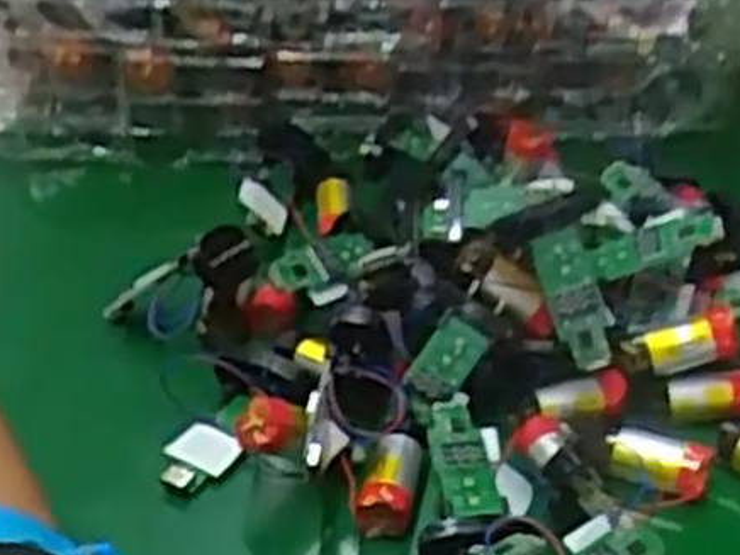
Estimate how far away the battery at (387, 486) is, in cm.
37.6
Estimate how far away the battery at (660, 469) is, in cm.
38.6
